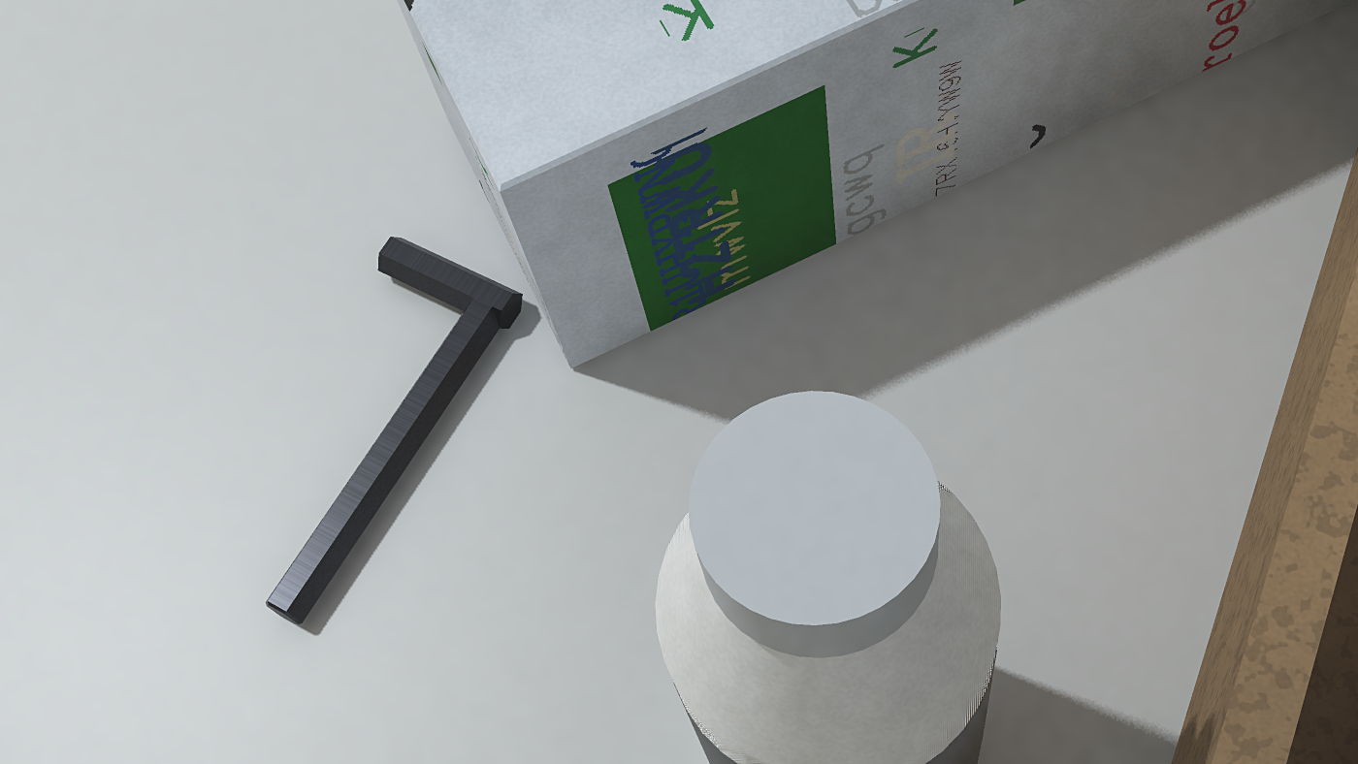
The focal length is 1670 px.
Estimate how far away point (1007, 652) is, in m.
0.306
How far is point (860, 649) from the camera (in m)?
0.203
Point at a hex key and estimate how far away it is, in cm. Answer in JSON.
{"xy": [407, 421], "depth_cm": 33.3}
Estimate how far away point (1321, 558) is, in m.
0.230
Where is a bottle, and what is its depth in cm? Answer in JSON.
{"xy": [827, 594], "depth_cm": 19.3}
